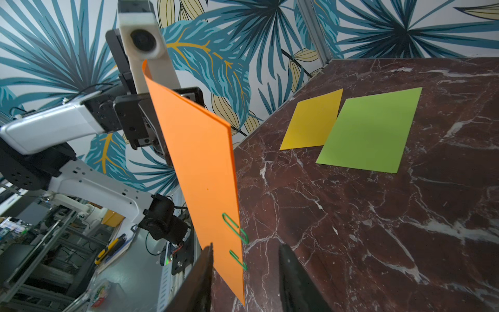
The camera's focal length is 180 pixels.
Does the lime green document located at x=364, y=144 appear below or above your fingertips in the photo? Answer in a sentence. The lime green document located at x=364, y=144 appears above the fingertips in the photo.
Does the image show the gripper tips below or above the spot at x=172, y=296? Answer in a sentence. The gripper tips appear above the spot at x=172, y=296 in the image.
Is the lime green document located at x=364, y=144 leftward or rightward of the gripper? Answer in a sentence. The side of the gripper that the lime green document located at x=364, y=144 is on is the right.
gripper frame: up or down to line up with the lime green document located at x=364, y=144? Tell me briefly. Go down.
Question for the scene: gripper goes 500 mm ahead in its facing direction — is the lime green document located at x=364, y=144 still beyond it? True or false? false
